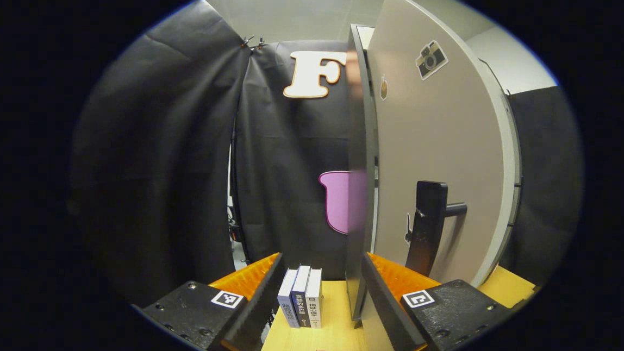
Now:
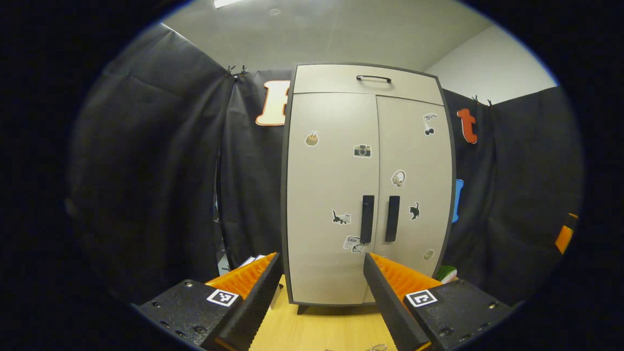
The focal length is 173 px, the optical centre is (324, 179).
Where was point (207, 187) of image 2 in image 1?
[218, 179]
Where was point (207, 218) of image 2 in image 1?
[220, 221]
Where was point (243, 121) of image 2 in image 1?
[265, 95]
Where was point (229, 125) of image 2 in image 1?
[246, 100]
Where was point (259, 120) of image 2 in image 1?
[287, 92]
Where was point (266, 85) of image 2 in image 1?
[293, 55]
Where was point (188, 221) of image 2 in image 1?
[195, 228]
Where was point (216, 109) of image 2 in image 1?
[230, 79]
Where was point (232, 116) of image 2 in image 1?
[250, 89]
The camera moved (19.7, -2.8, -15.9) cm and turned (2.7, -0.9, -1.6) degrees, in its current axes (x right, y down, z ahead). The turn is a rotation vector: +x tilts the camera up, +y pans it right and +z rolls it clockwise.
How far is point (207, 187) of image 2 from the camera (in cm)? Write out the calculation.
In image 1: (218, 179)
Lens distortion: too large to triangulate
Depth ≈ 70.2 cm
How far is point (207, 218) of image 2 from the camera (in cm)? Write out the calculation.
In image 1: (220, 221)
Lens distortion: too large to triangulate
Depth ≈ 69.2 cm
